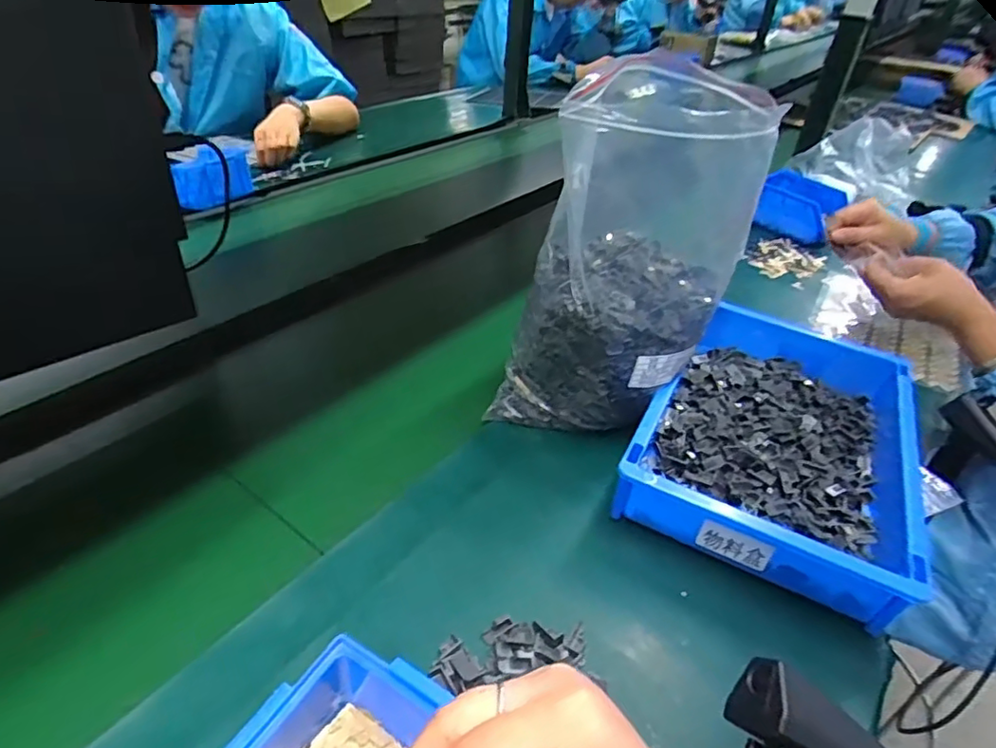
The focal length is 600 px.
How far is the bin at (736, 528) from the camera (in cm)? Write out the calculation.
Endpoints: (622, 456), (931, 593)
Physical size ≈ 30.9 cm
Size in pixels = √((931 - 622)² + (593 - 456)²) = 338 px
Depth = focal length · physical size / size in pixels = 600 · 30.9 / 338 = 54.9 cm
